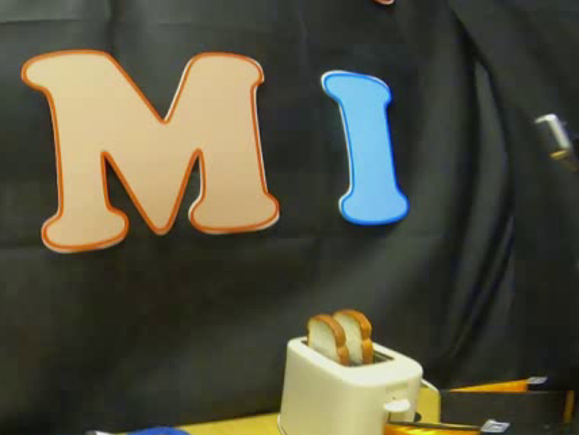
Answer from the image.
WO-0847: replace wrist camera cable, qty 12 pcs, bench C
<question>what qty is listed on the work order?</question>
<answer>12 pcs</answer>
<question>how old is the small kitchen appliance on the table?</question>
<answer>Can't tell its age from a photo.</answer>
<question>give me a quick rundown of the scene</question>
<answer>A white toaster with two slices of bread sticking out sits on a yellowish surface in front of a black fabric backdrop. A large tan letter M with an orange outline and a blue letter I are mounted on the backdrop. Dark and orange parts, probably the gripper, show at the lower right.</answer>
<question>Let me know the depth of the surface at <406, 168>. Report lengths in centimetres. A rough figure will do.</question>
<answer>The depth is 79cm.</answer>
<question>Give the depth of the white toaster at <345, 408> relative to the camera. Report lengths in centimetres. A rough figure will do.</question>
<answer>Its depth is about 47cm.</answer>
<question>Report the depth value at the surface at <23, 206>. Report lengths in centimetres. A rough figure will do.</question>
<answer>Roughly 47cm.</answer>
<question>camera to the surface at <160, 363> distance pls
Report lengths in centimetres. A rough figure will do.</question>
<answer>Depth: 57cm.</answer>
